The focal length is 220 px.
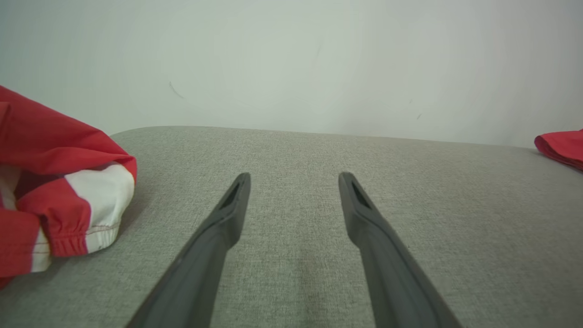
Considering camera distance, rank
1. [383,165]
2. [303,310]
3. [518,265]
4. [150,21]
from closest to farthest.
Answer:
[303,310]
[518,265]
[383,165]
[150,21]

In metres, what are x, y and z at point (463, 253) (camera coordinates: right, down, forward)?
(0.126, 0.069, 0.155)

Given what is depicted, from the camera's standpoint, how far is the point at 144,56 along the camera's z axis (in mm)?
439

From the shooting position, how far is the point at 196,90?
1.549 ft

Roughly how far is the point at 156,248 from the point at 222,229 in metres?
0.106

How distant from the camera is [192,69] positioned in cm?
45.3

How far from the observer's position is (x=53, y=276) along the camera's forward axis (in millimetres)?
130

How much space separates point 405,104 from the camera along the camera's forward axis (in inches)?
19.75

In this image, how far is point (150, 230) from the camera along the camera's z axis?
162 millimetres

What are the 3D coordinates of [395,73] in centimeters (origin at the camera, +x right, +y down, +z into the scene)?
(22.8, -17.9, 47.0)

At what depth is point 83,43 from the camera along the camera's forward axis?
0.424m

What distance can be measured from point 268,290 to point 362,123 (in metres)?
0.457

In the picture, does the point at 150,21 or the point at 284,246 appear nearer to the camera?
the point at 284,246

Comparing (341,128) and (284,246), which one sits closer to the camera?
(284,246)

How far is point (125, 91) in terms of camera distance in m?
0.467

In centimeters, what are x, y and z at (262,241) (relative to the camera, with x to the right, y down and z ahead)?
(-1.9, 6.0, 15.8)

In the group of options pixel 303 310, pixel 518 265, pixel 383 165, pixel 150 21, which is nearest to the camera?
pixel 303 310

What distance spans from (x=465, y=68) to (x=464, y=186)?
1.263 ft

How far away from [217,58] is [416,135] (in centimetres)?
48.6

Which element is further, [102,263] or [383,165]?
[383,165]

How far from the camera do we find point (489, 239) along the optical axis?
16.6cm

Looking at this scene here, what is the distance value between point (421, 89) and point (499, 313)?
1.549ft

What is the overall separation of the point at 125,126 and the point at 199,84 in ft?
0.667
